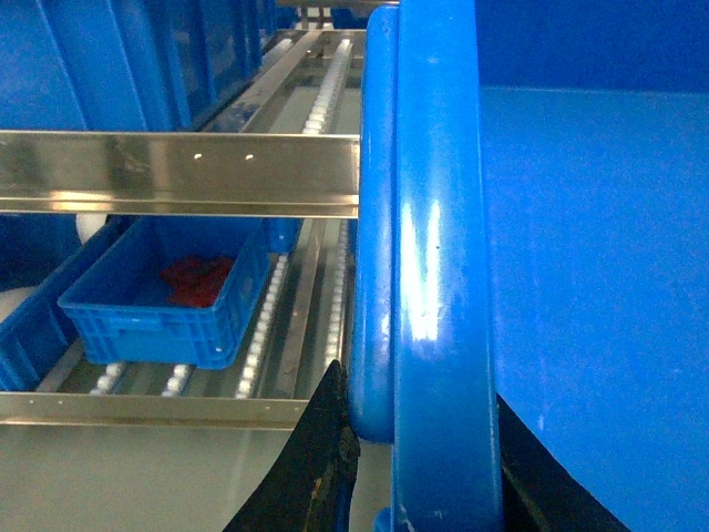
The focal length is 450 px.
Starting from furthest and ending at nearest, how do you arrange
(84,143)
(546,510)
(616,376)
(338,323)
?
(338,323), (84,143), (616,376), (546,510)

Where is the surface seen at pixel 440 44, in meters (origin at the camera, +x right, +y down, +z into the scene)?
(0.014, -0.044, 0.085)

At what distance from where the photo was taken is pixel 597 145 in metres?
0.26

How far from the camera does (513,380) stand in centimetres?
21.5

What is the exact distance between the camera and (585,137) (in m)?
0.26

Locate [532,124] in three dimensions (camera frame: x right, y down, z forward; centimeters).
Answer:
(9.9, -8.9, 26.5)

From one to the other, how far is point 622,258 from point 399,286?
0.712ft

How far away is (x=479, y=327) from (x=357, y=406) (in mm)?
25

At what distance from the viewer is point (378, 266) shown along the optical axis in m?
0.08

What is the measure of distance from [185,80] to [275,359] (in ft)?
2.19

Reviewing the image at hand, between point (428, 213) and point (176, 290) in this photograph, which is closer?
point (428, 213)

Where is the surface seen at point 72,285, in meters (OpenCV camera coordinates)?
(-0.583, 0.022, 0.882)

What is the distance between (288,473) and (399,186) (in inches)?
1.98

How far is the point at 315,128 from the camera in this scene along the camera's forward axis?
59.1 centimetres

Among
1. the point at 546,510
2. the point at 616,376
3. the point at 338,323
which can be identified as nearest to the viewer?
the point at 546,510

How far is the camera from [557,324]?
0.755 ft

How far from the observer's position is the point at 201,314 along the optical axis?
0.83 meters

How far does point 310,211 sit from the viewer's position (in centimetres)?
51.1

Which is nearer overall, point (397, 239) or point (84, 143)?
point (397, 239)

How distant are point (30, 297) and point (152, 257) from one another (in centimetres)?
33.7

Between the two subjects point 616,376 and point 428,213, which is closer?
point 428,213

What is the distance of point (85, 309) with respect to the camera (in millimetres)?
839

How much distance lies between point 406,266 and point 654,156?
25.5 centimetres
